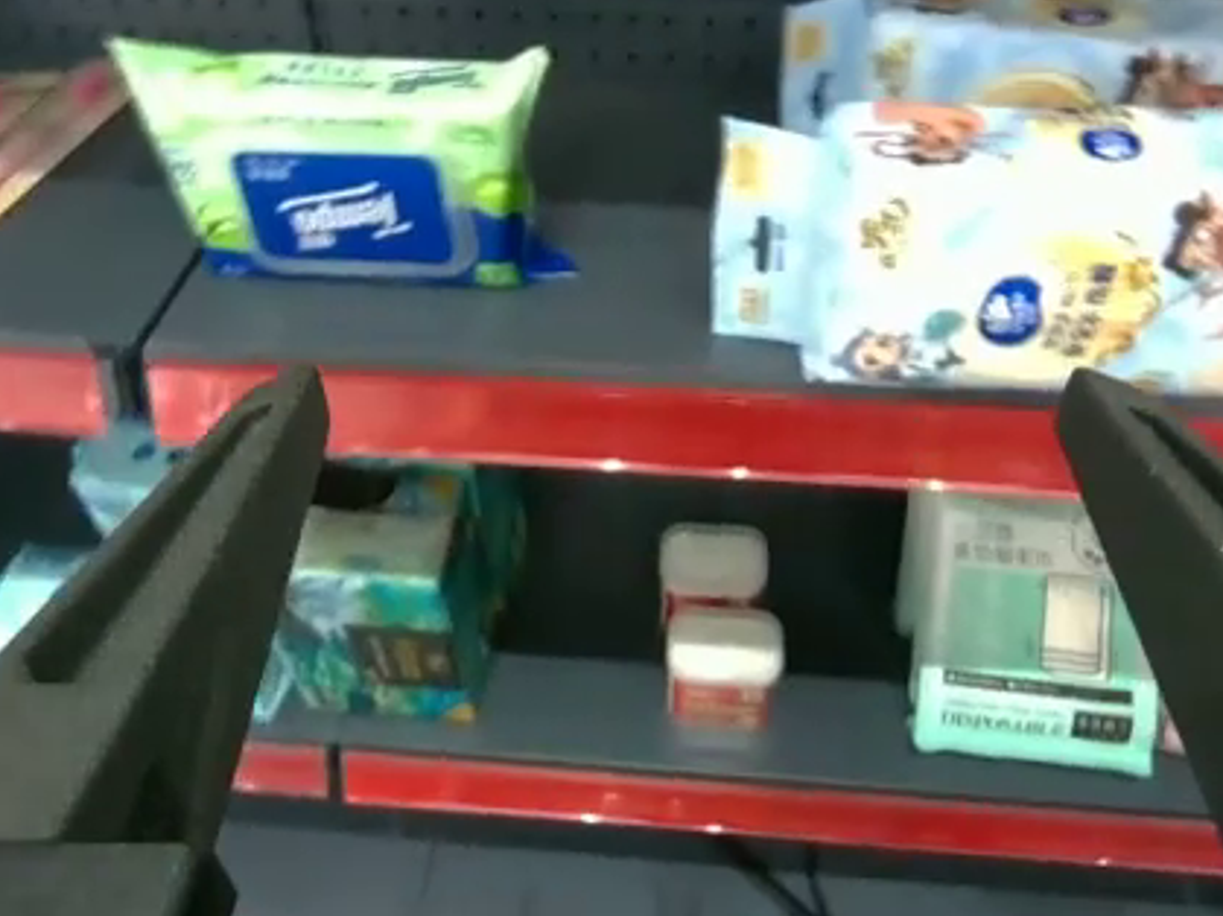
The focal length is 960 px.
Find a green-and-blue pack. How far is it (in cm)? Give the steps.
Position in the image: (342, 156)
Edges: (333, 274), (339, 55)
Size in the image = sqrt((339 - 333)^2 + (274 - 55)^2) = 219 px
Real size ≈ 9.9 cm
Depth = focal length * real size / size in the image = 960 * 9.9 / 219 = 43.4 cm
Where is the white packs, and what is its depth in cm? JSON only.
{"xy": [1066, 234], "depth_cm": 36.1}
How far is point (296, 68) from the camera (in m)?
0.423
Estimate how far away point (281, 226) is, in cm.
44.4
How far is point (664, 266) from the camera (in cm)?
48.2
